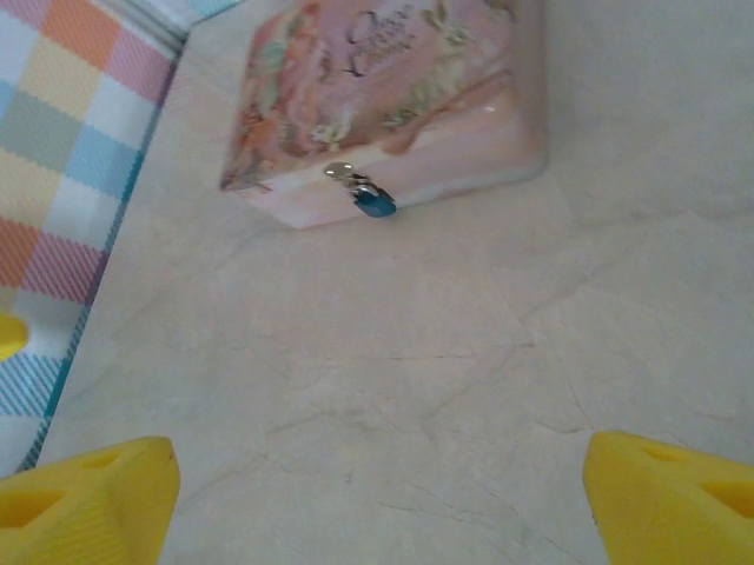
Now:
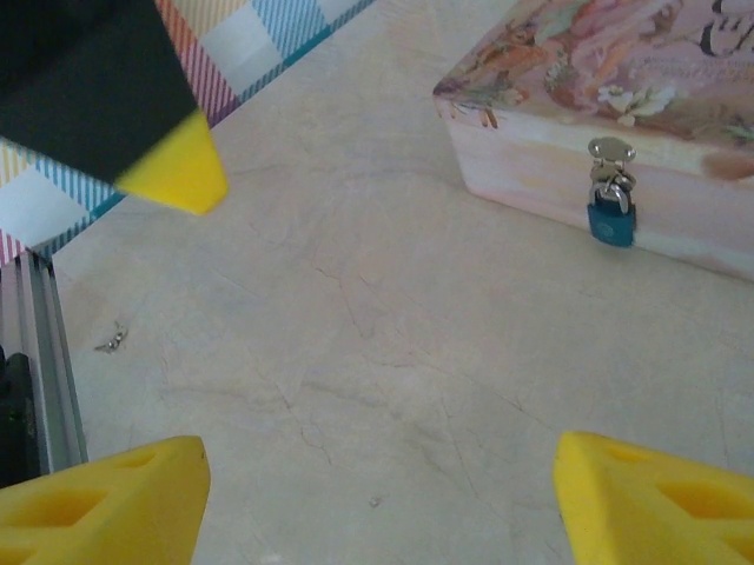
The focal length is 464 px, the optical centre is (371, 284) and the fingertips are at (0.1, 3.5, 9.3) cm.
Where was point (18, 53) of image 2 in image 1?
out of view
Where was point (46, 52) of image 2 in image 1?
out of view
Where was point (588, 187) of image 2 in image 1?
[348, 193]
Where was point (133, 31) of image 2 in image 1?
out of view
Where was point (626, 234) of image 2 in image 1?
[388, 207]
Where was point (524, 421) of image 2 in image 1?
[404, 364]
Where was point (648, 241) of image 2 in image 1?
[410, 200]
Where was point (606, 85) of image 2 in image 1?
[314, 127]
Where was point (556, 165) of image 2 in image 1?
[322, 191]
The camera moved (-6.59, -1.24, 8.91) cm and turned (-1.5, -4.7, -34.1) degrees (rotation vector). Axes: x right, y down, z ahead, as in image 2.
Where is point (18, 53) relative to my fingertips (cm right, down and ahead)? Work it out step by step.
Match in image 1: out of view, so can't triangulate
Depth ≈ 11.6 cm
Right of the camera = (x - centre x) * depth / focal length = (18 - 371) * 11.6 / 464 = -8.8 cm
Down from the camera = (y - centre y) * depth / focal length = (53 - 284) * 11.6 / 464 = -5.8 cm
Offset = (right, down, depth) - fingertips = (-8.8, -5.8, 11.6) - (0.1, 3.5, 9.3) = (-8.9, -9.3, 2.3) cm
Between the fingers? no
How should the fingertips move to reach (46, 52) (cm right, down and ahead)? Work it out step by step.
Match in image 1: out of view, so can't triangulate
Depth ≈ 11.8 cm
Right of the camera ≈ -8.4 cm
Down from the camera ≈ -6.0 cm
Offset = (right, down, depth) - fingertips = (-8.4, -6.0, 11.8) - (0.1, 3.5, 9.3) = (-8.5, -9.5, 2.5) cm
Between the fingers? no
